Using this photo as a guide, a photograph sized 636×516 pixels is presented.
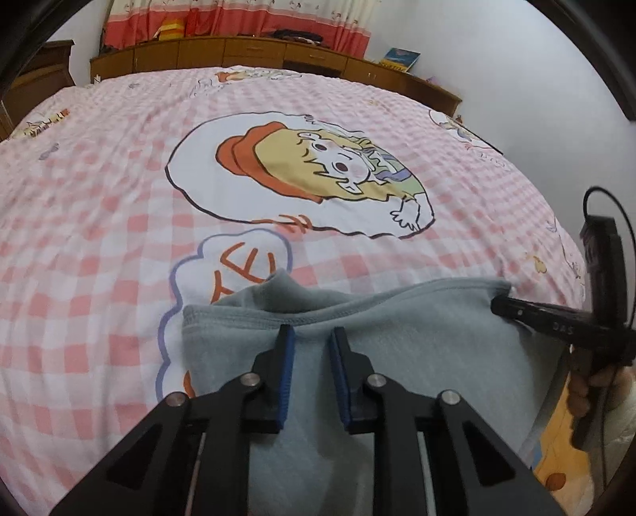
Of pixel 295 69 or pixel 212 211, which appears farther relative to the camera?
pixel 295 69

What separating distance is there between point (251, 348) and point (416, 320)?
86 millimetres

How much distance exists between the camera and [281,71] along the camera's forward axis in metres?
0.59

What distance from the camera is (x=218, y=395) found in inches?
2.57

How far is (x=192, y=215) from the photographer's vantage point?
0.17 meters

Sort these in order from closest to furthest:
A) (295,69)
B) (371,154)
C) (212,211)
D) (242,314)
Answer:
(242,314) < (212,211) < (371,154) < (295,69)

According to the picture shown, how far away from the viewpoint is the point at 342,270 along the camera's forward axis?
0.517ft

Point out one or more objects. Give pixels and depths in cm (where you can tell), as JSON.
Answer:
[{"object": "wooden headboard cabinet", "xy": [258, 49]}, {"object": "red-striped curtain", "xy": [238, 20]}, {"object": "pink checked bed cover", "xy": [119, 198], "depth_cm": 16.1}, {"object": "book", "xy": [399, 58]}]

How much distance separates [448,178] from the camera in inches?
14.27

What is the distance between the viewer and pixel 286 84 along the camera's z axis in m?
0.47

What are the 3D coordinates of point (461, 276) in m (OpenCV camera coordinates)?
(0.139, 0.005, 0.190)

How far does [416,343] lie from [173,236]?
0.17 metres

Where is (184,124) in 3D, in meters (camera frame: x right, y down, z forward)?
(-0.171, -0.202, 0.261)

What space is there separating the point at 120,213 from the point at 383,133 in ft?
1.46

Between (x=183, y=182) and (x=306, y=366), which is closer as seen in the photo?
(x=306, y=366)

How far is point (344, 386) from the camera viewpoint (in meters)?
0.08

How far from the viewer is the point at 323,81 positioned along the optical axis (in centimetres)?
56.9

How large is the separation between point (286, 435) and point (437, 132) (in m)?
0.78
